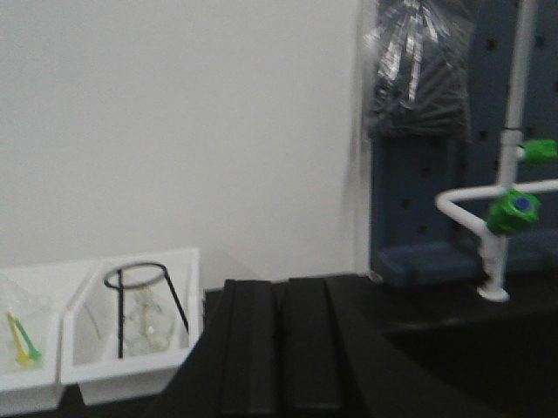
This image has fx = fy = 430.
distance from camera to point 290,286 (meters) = 0.11
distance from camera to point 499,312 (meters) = 0.67
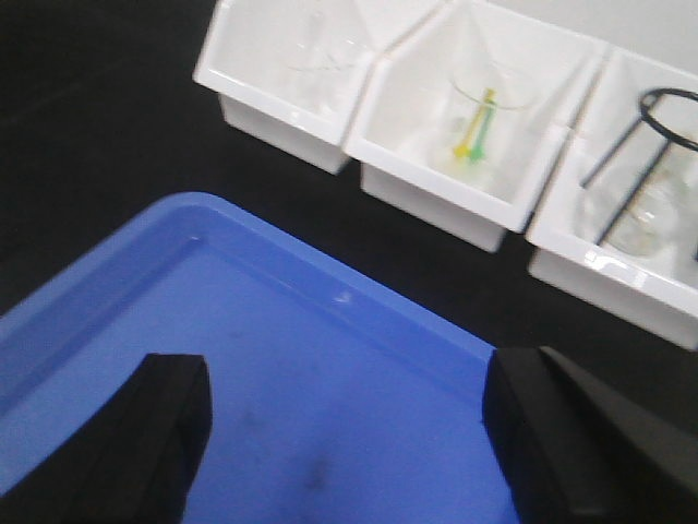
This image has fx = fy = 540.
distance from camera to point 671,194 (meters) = 0.44
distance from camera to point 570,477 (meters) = 0.08
